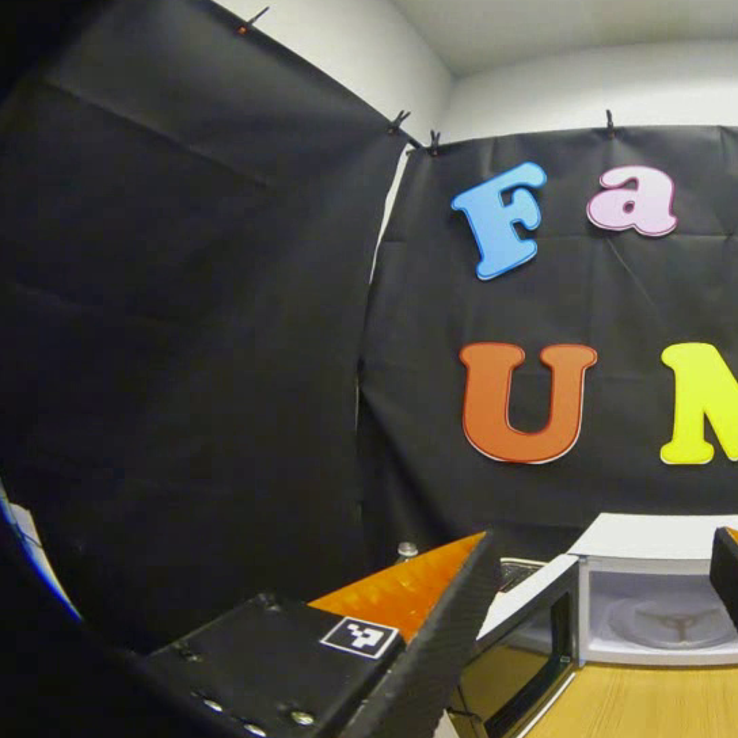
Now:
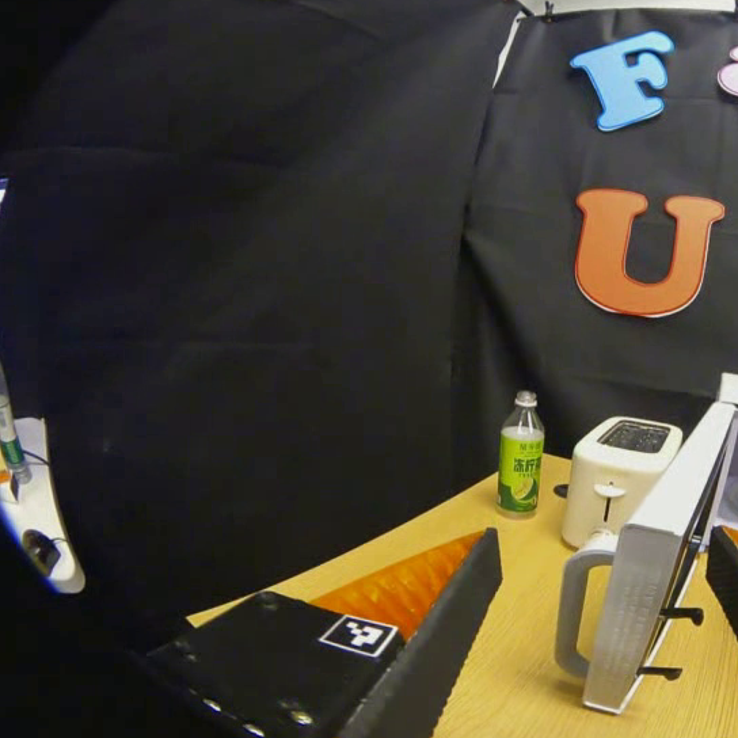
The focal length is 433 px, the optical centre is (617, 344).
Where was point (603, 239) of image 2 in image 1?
[486, 393]
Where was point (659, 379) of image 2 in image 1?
[550, 517]
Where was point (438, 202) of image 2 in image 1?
[334, 357]
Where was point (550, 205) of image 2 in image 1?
[436, 361]
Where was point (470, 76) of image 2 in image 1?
[358, 223]
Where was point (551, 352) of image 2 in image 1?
[450, 497]
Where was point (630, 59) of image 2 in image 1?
[505, 196]
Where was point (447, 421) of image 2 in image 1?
[365, 559]
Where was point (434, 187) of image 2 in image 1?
[329, 342]
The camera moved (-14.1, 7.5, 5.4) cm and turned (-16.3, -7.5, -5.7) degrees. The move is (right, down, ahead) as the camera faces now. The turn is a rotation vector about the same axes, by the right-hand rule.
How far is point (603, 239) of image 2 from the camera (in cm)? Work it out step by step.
Same point in image 1: (486, 393)
Lens distortion: too large to triangulate
Estimated depth ≈ 91.7 cm
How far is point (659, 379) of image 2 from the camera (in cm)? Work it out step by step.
Same point in image 1: (550, 517)
Lens distortion: too large to triangulate
Estimated depth ≈ 89.1 cm
